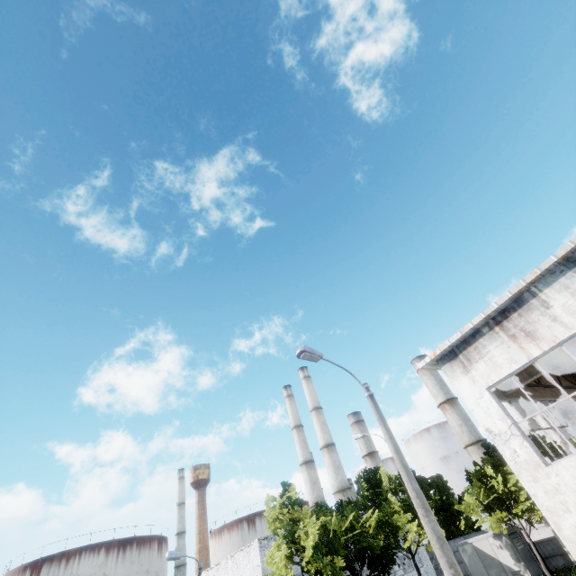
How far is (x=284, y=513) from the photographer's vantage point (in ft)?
68.9

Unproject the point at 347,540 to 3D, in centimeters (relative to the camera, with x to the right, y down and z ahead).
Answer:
(405, 1707, 1947)

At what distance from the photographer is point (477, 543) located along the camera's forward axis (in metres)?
25.9

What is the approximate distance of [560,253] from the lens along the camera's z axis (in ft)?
30.5

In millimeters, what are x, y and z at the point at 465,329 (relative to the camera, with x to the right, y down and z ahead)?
(7011, 1651, 11359)

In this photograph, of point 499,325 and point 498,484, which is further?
point 498,484

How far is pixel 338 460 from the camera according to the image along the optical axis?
148ft

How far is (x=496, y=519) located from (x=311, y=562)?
1631 cm

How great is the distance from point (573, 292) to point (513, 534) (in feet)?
92.3

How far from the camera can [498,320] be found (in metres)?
10.8

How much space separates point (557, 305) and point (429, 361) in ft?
15.7

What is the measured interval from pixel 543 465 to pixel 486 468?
23441 mm

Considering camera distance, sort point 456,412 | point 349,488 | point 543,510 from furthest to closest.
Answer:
point 456,412
point 349,488
point 543,510

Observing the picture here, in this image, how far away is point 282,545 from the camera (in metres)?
19.2

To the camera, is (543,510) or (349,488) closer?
(543,510)

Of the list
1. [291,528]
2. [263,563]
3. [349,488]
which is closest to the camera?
[291,528]

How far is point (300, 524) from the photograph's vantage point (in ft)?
65.5

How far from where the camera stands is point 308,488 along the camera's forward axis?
4766 centimetres

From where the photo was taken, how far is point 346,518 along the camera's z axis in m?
20.9

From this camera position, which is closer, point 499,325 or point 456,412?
point 499,325

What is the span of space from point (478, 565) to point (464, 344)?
28.1m

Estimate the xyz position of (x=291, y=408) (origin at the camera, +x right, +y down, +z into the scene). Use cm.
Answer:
(62, 2381, 5706)

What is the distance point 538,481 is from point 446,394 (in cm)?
8169
